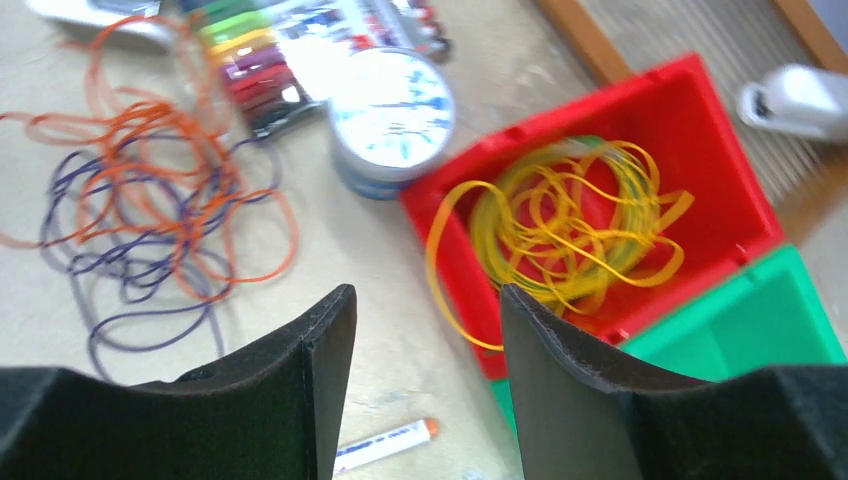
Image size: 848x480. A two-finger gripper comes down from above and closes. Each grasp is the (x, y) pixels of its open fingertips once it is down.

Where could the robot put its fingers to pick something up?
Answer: [[169, 162], [200, 107]]

